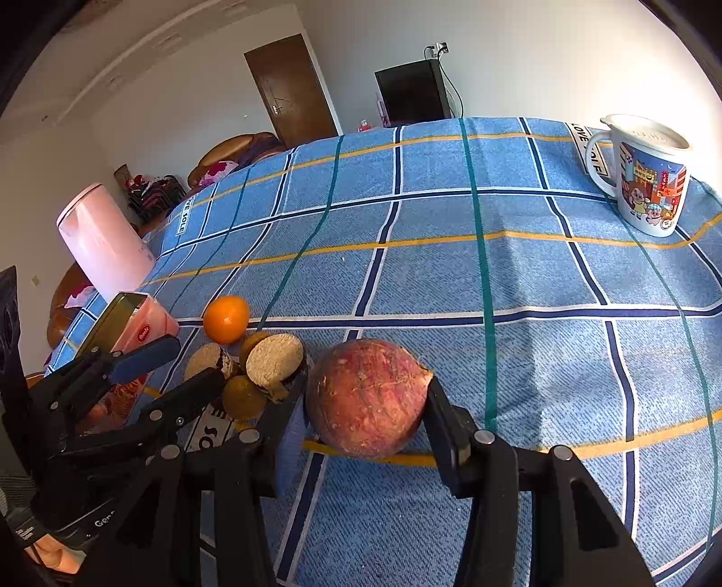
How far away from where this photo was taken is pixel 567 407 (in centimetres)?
9.5

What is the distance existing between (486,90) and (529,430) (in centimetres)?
150.4

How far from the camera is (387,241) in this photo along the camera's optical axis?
0.221 metres

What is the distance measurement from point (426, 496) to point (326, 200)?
0.292 meters

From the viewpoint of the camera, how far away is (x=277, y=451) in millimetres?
70

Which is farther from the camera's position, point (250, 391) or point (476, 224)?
point (476, 224)

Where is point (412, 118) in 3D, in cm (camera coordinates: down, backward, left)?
(-123.1, -144.5, -30.9)

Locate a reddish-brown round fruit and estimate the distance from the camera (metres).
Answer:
[368,398], 0.091 metres

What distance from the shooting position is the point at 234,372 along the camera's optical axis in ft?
0.488

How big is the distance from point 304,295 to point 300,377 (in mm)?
105

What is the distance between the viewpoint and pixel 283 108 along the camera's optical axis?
320.8 centimetres

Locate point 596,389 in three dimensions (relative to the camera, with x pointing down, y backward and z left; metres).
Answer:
(0.038, -0.094, -0.112)

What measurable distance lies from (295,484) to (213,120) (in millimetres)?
4496

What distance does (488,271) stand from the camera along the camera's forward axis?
0.167 meters

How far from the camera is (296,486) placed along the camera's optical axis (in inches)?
4.42

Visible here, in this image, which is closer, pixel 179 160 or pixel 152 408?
pixel 152 408

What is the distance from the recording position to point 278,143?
296.5cm

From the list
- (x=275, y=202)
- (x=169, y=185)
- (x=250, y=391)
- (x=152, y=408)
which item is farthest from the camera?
(x=169, y=185)
